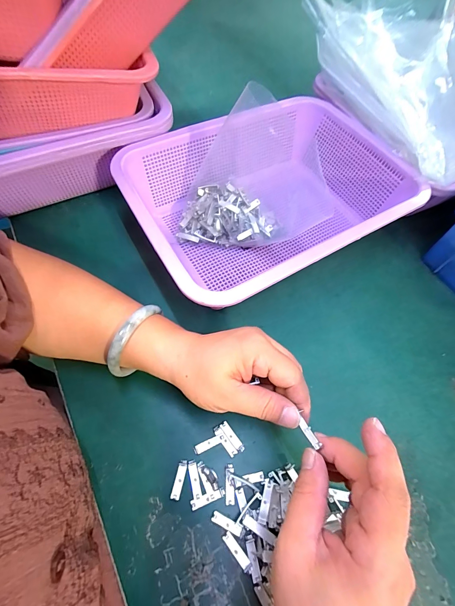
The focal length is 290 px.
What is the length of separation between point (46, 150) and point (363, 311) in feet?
1.262

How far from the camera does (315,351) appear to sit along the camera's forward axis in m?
0.314

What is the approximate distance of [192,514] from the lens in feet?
0.776

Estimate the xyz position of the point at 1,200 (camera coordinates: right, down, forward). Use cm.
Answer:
(-25.3, -11.5, 32.8)

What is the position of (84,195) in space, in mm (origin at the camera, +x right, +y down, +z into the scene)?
(-190, -143, 387)

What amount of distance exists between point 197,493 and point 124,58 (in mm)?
424

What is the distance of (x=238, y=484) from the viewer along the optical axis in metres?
0.246

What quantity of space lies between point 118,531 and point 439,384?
1.075ft

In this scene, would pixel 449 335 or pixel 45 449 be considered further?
pixel 449 335

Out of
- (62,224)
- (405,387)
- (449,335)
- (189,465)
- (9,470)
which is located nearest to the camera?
(9,470)

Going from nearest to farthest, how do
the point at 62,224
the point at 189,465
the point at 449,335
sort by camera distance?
the point at 189,465
the point at 449,335
the point at 62,224

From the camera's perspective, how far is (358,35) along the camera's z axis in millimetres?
411

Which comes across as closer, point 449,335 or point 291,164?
point 449,335

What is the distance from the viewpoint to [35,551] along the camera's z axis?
5.67 inches

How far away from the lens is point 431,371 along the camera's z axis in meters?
0.308

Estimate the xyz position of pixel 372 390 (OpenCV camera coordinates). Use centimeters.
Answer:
(14.7, 8.9, 29.6)

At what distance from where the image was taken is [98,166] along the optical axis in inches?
13.80

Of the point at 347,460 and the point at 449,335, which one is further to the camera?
the point at 449,335

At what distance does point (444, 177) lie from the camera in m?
0.338

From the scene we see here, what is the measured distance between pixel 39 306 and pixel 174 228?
184 millimetres

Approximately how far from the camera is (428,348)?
32.0 centimetres

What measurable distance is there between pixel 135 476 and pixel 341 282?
0.980ft
